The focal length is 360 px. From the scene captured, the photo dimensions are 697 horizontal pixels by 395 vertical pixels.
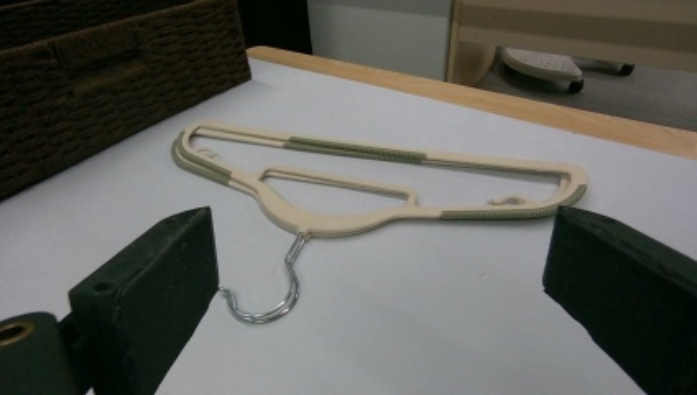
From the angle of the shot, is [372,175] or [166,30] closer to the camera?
[372,175]

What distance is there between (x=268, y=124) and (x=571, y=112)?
37.0 cm

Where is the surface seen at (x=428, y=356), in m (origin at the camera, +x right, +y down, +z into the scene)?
(0.047, 0.094, 0.209)

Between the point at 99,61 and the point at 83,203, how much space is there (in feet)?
0.506

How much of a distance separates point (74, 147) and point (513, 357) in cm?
45.8

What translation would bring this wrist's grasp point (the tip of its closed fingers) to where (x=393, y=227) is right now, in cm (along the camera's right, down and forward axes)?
(2.8, 1.8, 17.7)

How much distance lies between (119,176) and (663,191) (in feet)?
1.667

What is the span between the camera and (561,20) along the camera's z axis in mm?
1188

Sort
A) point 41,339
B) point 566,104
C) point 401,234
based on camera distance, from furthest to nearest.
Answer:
point 566,104
point 401,234
point 41,339

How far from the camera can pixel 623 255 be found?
0.069 metres

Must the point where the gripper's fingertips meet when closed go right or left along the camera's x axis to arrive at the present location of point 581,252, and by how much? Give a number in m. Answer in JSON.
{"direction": "right", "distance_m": 0.043}

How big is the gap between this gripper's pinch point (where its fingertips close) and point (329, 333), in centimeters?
13.9

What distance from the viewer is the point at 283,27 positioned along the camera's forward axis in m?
1.485

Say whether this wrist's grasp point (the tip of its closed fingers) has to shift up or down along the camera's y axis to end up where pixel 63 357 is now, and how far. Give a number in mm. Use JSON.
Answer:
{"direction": "down", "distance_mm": 17}

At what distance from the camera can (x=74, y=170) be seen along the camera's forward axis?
38.9cm

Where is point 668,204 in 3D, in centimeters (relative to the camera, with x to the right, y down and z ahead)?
(25.3, 0.6, 28.1)

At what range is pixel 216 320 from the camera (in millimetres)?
238

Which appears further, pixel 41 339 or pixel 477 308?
pixel 477 308

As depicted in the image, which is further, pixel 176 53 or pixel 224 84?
pixel 224 84

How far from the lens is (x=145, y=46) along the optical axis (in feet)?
1.338

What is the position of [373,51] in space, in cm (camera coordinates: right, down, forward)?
(11.9, -66.6, 163.7)

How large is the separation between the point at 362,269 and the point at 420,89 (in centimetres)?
34.0

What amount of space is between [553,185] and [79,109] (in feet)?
1.570

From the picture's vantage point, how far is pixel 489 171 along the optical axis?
13.12 inches

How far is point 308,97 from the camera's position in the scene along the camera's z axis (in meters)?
0.480

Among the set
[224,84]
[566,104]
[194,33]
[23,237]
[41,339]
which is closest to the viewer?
[41,339]

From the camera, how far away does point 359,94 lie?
473 millimetres
